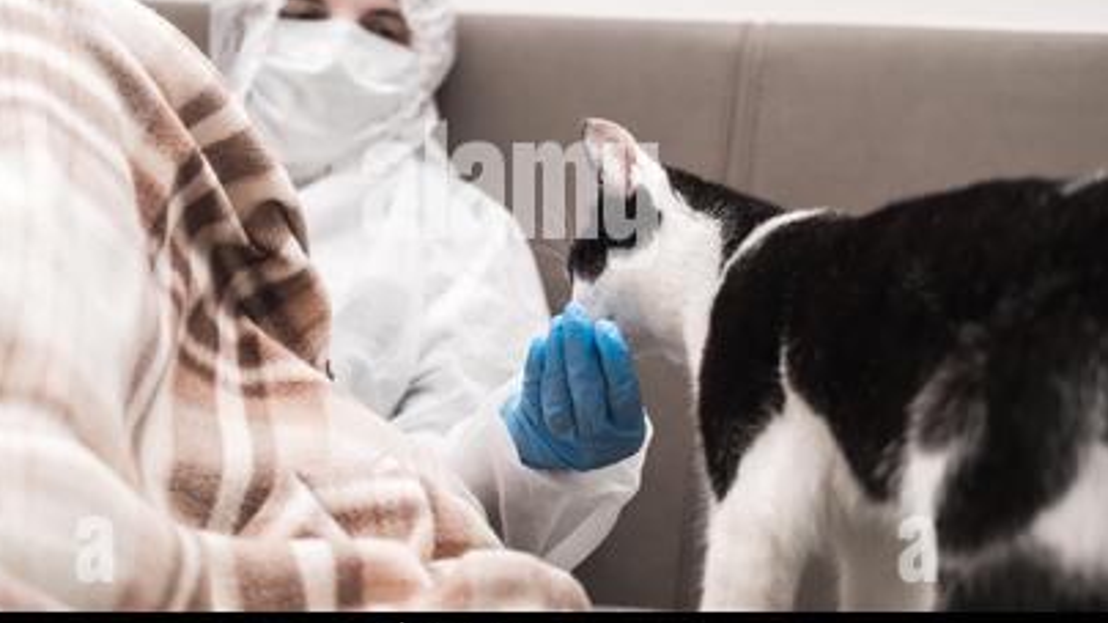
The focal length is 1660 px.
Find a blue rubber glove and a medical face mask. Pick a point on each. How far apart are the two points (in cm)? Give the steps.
Blue rubber glove: at (577, 399), depth ≈ 120.3 cm
Medical face mask: at (327, 91), depth ≈ 165.6 cm
Gap in the image plane ≈ 34.8 cm
Depth gap = 165.6 - 120.3 = 45.3 cm
Distance = sqrt(gap in the image plane^2 + depth gap^2) = sqrt(34.8^2 + 45.3^2) = 57.1 cm
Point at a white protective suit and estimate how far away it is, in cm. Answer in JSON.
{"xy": [415, 226], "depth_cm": 167.0}
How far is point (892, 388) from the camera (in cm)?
90.1
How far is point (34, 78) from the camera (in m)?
0.956
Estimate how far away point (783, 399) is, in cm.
98.2
